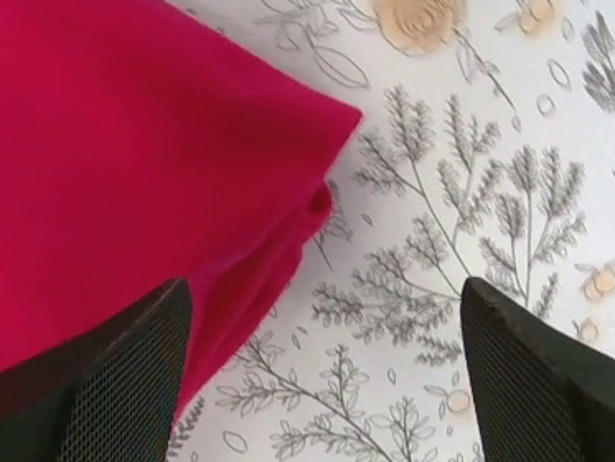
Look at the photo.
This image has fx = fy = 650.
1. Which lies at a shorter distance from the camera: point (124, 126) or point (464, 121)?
The closer one is point (124, 126).
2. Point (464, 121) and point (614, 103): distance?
approx 54 mm
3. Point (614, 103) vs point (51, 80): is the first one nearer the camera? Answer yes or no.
no
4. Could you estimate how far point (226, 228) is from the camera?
Depth: 192 mm.
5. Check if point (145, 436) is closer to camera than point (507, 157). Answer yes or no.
yes
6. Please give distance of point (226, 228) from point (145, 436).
~85 mm
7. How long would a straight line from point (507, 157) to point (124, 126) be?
roughly 125 mm
